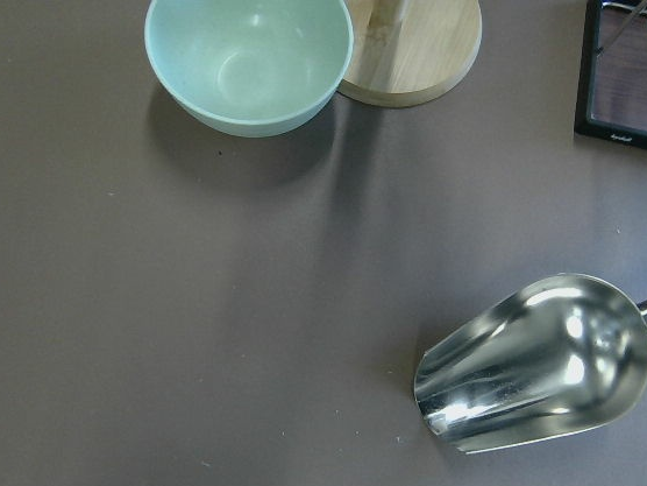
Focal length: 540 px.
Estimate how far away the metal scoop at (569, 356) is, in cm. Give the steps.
Physical size ≈ 9.8 cm
Edges: (553, 277), (584, 430)
Size in pixels = √((584 − 553)² + (430 − 277)²) = 156 px
Distance = focal length × physical size / size in pixels = 540 × 9.8 / 156 = 33.9 cm
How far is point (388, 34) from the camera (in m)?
0.414
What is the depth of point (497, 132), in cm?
41.4
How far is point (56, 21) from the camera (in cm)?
40.2
